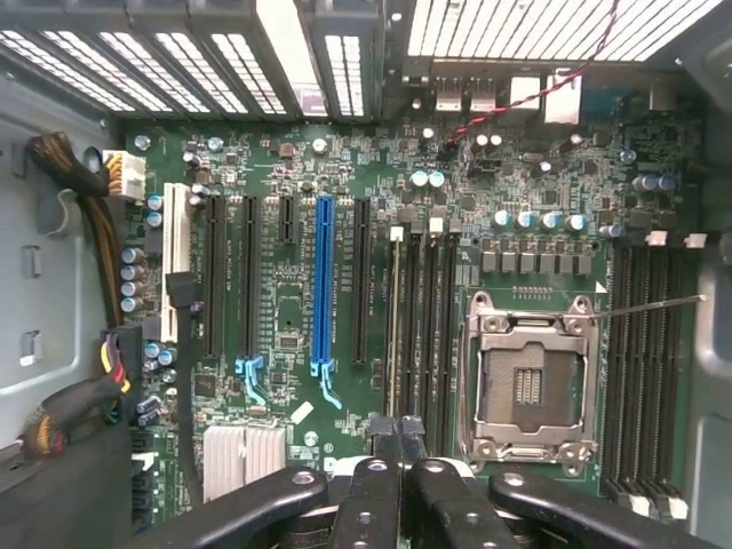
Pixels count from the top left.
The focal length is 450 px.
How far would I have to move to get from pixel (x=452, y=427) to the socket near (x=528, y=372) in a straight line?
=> roughly 5.3 centimetres
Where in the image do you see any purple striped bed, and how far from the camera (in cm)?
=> I can't tell, because I don't see any purple striped bed.
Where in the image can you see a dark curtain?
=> I can't spot any dark curtain.
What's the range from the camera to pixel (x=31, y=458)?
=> roughly 18.4 centimetres
